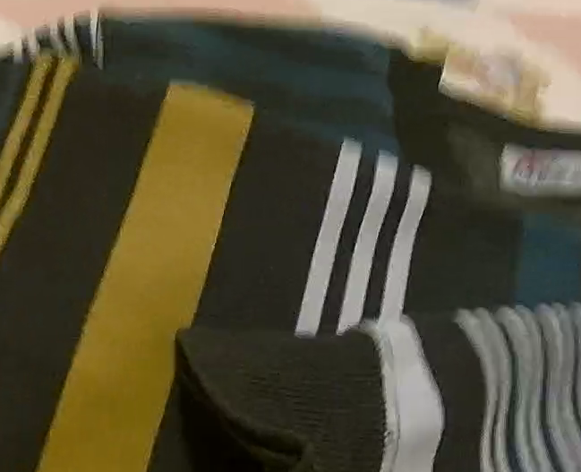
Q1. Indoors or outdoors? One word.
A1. Indoors

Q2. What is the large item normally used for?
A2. Wearing as clothing

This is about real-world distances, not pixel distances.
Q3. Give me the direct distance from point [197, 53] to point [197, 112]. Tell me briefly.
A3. Just about 0.039m.

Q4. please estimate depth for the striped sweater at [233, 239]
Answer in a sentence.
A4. That's 0.203m.

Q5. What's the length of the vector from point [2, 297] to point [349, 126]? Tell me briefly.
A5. Just about 0.139m.

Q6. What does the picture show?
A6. A close-up of a dark garment with mustard and white stripes, with part of it folded over, lying on a pale, pinkish surface.

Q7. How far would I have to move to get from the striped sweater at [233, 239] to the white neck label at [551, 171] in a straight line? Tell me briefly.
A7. Close to 0.165m.

